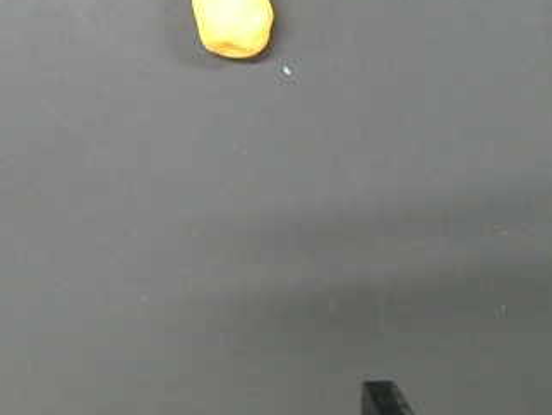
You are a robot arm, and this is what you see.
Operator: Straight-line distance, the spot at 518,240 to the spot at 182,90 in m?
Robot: 0.309
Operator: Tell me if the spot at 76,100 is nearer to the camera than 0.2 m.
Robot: No.
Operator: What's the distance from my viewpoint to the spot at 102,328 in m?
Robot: 0.568
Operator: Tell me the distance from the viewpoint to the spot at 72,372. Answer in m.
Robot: 0.575
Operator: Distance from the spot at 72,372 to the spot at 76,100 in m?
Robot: 0.238
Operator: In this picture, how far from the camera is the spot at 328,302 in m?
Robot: 0.581
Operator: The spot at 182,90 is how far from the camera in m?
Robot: 0.533
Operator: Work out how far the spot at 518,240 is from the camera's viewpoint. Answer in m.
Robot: 0.583
